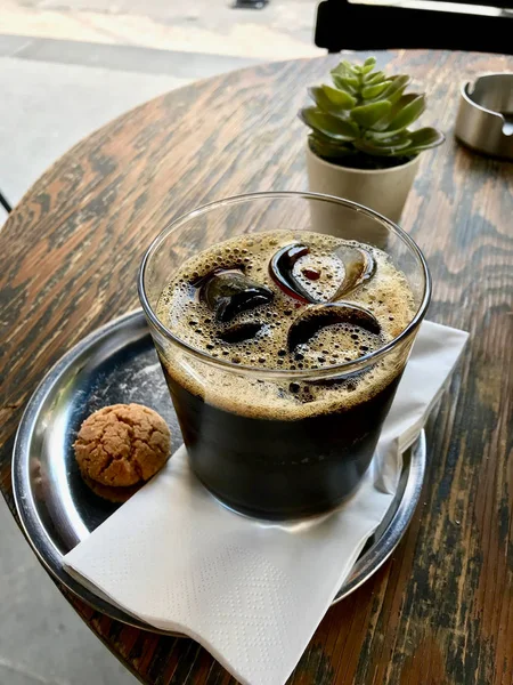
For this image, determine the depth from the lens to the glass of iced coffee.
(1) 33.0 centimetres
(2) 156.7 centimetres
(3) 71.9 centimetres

1

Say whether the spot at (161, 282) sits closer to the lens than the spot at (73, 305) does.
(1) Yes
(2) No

1

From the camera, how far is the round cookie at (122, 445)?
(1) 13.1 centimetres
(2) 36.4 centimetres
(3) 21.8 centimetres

2

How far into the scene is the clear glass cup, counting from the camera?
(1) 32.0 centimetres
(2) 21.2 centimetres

1

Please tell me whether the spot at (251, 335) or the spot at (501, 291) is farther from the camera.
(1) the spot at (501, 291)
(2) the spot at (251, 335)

1

